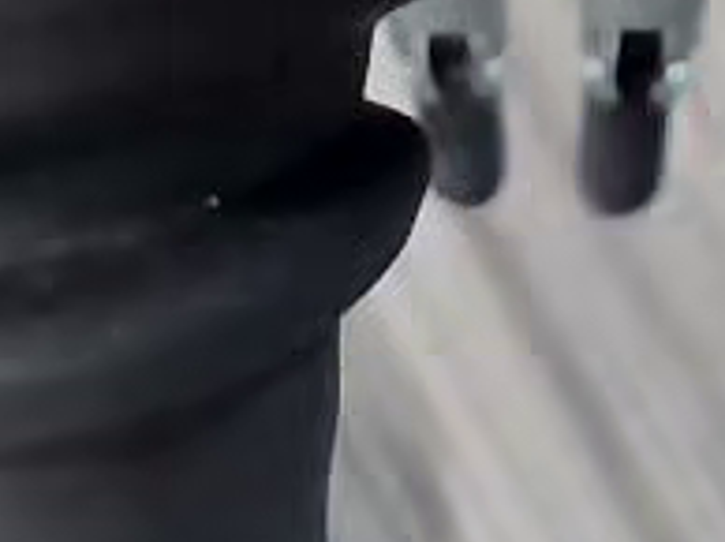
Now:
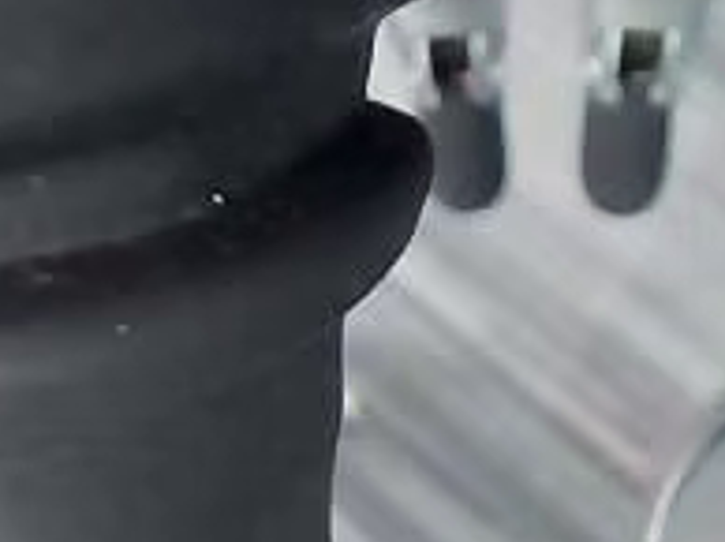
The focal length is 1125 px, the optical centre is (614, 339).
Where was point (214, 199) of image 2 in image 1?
on the gripper
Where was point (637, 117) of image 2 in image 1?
on the gripper
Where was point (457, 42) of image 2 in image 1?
on the gripper
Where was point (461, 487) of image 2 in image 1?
hidden
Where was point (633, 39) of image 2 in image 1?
on the gripper
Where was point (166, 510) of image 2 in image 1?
on the gripper
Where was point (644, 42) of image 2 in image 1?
on the gripper
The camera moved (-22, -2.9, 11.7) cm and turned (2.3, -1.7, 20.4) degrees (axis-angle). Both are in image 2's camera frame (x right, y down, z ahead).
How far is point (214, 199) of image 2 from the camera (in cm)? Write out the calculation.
In image 1: it moves with the camera, so can't triangulate
Depth ≈ 5.5 cm
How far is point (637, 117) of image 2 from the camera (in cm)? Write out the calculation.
In image 1: it moves with the camera, so can't triangulate
Depth ≈ 18.3 cm
